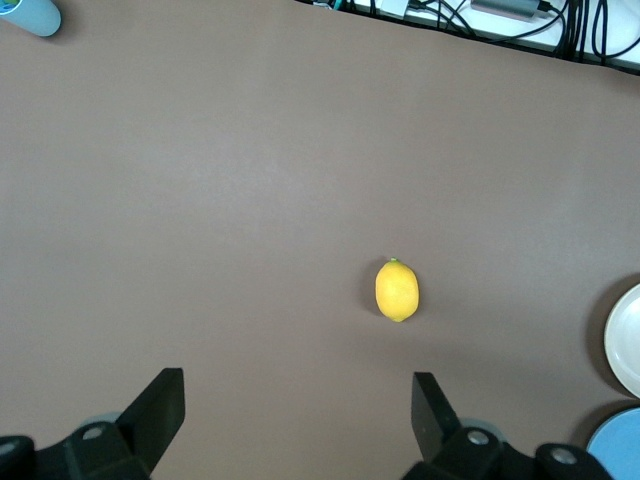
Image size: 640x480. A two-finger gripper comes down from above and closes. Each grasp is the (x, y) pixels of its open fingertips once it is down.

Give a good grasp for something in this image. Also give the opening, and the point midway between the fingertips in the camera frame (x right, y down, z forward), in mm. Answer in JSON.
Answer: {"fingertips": [[368, 288], [422, 288]], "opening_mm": 80, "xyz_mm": [108, 67, 580]}

